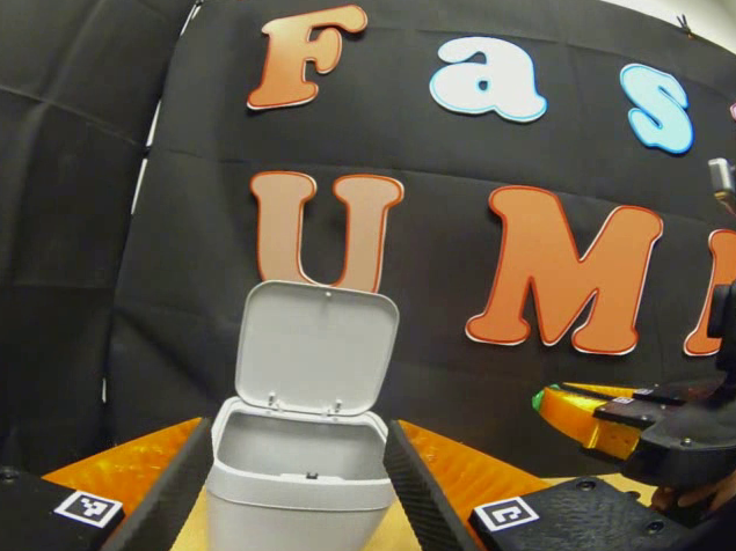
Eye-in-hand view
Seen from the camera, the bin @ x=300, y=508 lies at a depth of 12.5 inches.
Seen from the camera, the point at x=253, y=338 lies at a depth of 19.6 inches.
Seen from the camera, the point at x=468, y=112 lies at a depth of 27.1 inches.
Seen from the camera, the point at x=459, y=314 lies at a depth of 28.3 inches.
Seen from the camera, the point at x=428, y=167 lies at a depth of 28.2 inches.
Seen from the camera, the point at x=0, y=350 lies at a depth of 18.8 inches.
